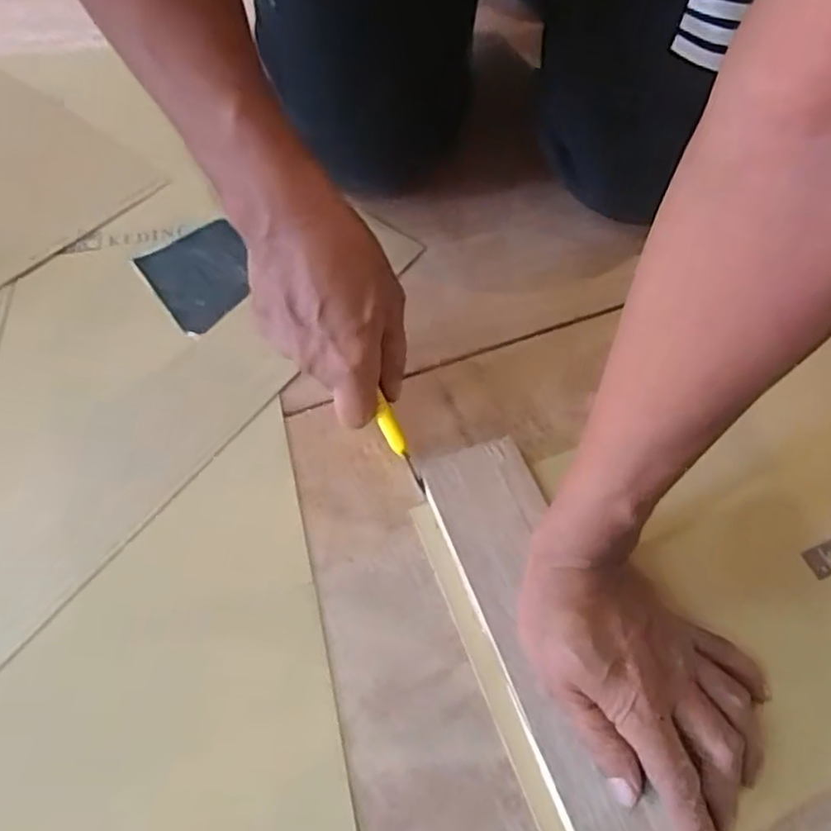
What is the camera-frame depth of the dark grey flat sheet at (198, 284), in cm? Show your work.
Opposite edges: (160, 301), (243, 243)
Actual size across the line of sight ≈ 7.6 cm
Apparent size = √((243 − 160)² + (301 − 243)²) = 101 px
Focal length ≈ 660 px
Distance from the camera = focal length × actual size ÷ apparent size = 660 × 7.6 ÷ 101 = 49.7 cm
